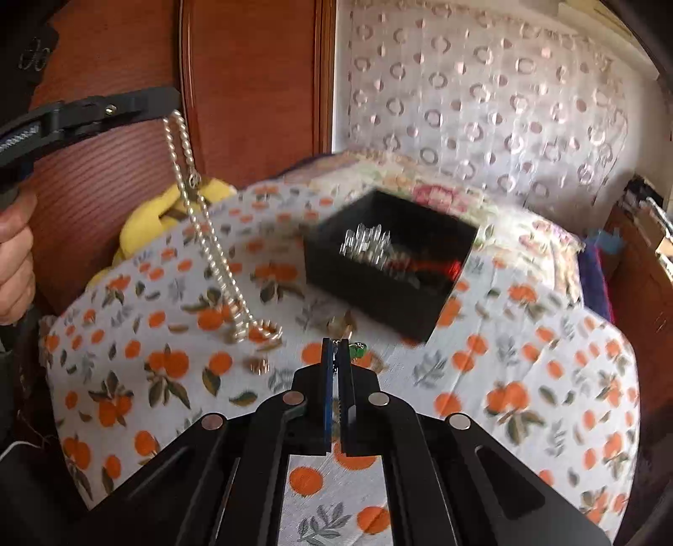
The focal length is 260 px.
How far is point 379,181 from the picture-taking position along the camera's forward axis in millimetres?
1084

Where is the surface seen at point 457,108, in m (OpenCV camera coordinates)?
(0.891, -1.274, 1.412)

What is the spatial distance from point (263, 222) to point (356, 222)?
13.2 cm

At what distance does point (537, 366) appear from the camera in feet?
0.579

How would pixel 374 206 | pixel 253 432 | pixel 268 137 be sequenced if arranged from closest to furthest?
1. pixel 253 432
2. pixel 374 206
3. pixel 268 137

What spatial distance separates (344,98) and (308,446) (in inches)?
94.64

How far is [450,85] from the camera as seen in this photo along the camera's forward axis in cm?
132.5

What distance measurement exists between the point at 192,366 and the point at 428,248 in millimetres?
262

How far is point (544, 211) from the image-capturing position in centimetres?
144.5

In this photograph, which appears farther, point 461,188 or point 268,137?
point 461,188

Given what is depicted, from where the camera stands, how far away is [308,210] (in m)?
0.354

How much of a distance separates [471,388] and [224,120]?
102.3 centimetres

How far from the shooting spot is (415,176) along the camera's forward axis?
3.831 feet

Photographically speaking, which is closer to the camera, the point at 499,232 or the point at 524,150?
the point at 499,232

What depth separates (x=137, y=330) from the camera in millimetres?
200

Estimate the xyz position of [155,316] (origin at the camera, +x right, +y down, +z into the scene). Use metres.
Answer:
(-0.180, 0.033, 0.214)

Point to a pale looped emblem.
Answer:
(35, 57)

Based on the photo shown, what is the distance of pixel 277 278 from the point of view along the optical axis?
0.255 meters
